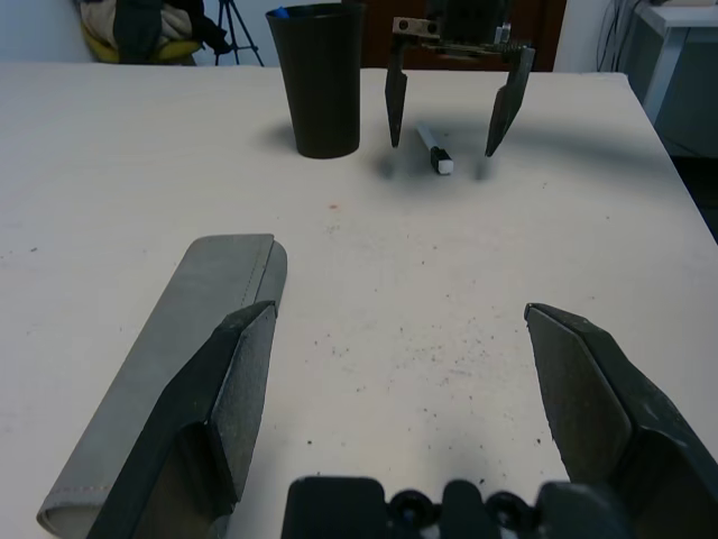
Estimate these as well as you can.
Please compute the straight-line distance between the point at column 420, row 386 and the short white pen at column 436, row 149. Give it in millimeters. 238mm.
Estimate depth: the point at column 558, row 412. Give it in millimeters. 98mm.
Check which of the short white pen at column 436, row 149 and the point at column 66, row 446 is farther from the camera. The short white pen at column 436, row 149.
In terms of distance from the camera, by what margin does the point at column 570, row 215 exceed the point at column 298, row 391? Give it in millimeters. 102mm.
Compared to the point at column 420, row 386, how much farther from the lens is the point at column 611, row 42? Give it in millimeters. 1352mm.
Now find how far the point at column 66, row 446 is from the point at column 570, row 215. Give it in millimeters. 305mm.
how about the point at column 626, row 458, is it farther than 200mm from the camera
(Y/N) N.
